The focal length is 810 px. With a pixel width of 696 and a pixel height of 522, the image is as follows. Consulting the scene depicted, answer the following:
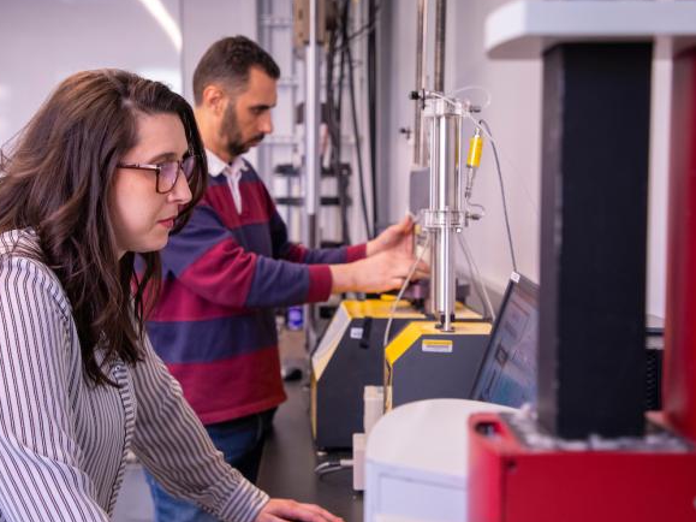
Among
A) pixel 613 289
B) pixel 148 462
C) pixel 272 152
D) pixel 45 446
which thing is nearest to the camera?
pixel 613 289

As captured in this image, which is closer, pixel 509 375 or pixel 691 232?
pixel 691 232

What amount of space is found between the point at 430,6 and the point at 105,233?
1.18 metres

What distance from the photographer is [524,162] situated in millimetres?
1746

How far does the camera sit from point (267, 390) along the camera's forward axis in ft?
6.58

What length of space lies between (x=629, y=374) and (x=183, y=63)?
4.48 m

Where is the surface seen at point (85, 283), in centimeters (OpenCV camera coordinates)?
(-34, 3, 106)

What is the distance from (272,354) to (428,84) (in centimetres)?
79

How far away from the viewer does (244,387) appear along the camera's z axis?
1.96 m

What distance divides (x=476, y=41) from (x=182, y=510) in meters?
1.36

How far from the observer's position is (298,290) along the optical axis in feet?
6.23

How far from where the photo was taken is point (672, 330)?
0.62 m

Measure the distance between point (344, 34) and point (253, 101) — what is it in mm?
1689

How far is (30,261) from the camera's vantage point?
98 centimetres

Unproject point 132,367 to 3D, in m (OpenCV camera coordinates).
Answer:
(-0.33, 0.16, 1.25)

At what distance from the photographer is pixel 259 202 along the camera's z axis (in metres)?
2.16

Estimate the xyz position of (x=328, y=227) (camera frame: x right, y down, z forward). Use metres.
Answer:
(-0.10, -0.18, 4.38)

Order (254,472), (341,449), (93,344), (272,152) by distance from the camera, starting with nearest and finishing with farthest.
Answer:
(93,344), (341,449), (254,472), (272,152)

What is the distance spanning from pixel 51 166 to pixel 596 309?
2.56 ft

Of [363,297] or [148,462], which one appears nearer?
[148,462]

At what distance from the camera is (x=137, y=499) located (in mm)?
3398

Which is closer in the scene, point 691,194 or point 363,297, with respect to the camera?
point 691,194

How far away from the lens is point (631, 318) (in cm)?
55
